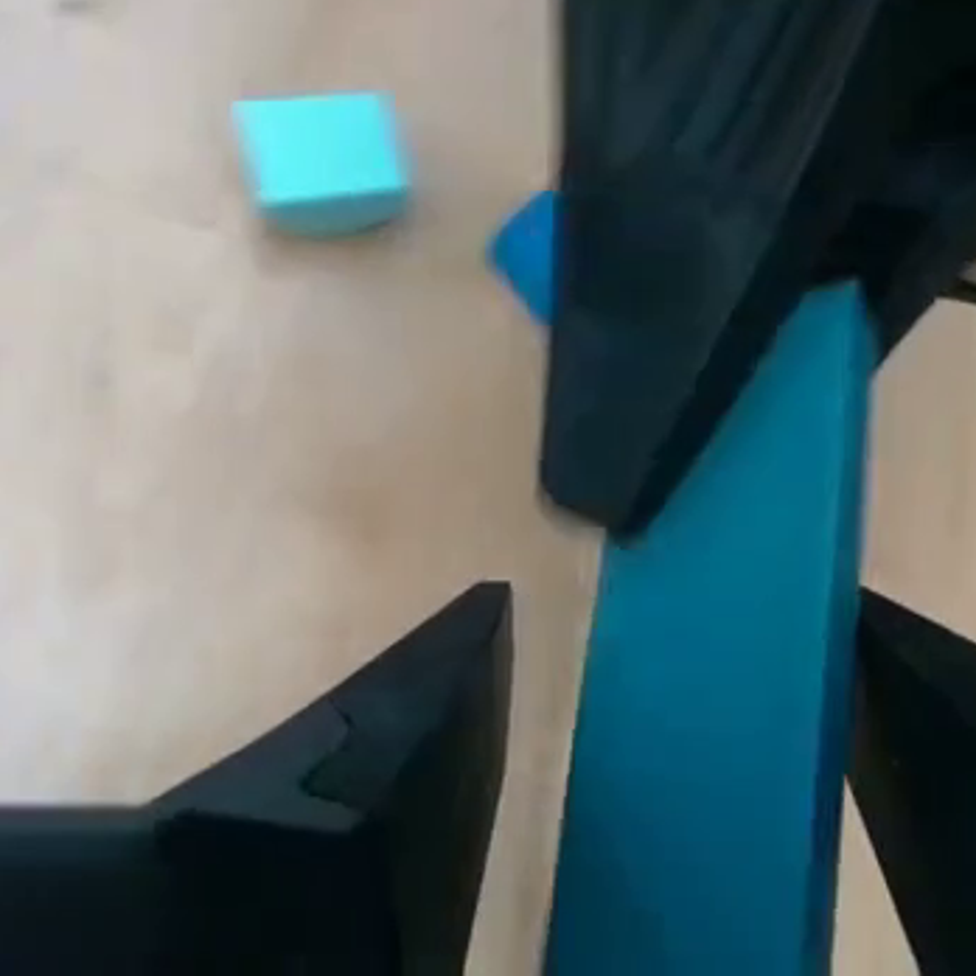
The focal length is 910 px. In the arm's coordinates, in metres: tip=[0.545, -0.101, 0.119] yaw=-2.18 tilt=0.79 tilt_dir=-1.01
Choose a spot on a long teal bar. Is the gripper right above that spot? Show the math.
Long teal bar: at (713, 666)
Where the gripper would land: (666, 640)
Gap right in the picture ≈ -0.008 m (measured in the arm's xy plane; from this camera angle, the point appears right of the landing spot)
Gap up in the picture ≈ -0.007 m
Picture right, in the arm's axes = (cos(yaw), sin(yaw)) = (cos(-2.18), sin(-2.18)) = (-0.572, -0.820)
Picture up, in the arm's axes = (-sin(yaw), cos(yaw)) = (0.820, -0.572)
Move = gap right × picture right + gap up × picture up = -0.008 × (-0.572, -0.820) + (-0.007) × (0.820, -0.572) = (-0.001, 0.011) m
Target = tip + move = (0.545, -0.101) + (-0.001, 0.011) = (0.544, -0.090) m
Distance to move = √((-0.001)² + 0.011²) = 0.011 m
Lined up (within 0.02 m)? 0.011 < 0.02, so yes
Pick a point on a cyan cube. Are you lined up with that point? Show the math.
Cyan cube: at (321, 161)
Where the gripper would land: (666, 640)
Gap right in the picture ≈ -0.043 m
Gap up in the picture ≈ 0.128 m
Picture right, in the arm's axes = (cos(yaw), sin(yaw)) = (cos(-2.18), sin(-2.18)) = (-0.572, -0.820)
Picture up, in the arm's axes = (-sin(yaw), cos(yaw)) = (0.820, -0.572)
Move = gap right × picture right + gap up × picture up = -0.043 × (-0.572, -0.820) + 0.128 × (0.820, -0.572) = (0.130, -0.038) m
Target = tip + move = (0.545, -0.101) + (0.130, -0.038) = (0.675, -0.139) m
Distance to move = √(0.130² + (-0.038)²) = 0.135 m
Lined up (within 0.02 m)? 0.135 ≥ 0.02, so no
